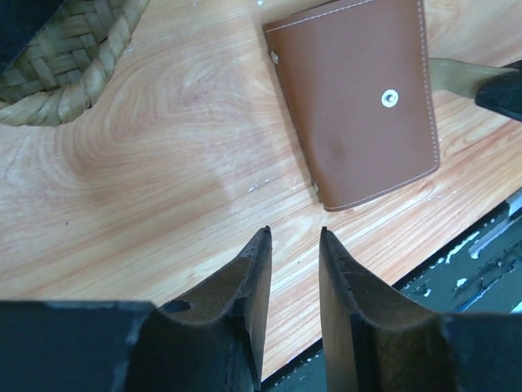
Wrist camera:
Prompt: Would the brown cover at 348,45 appear on the left or right if this photo were shown unmirrored?
Response: Right.

Prompt: Which way should the gripper drift, right or left, to bump into the brown cover at 348,45?
Response: Right.

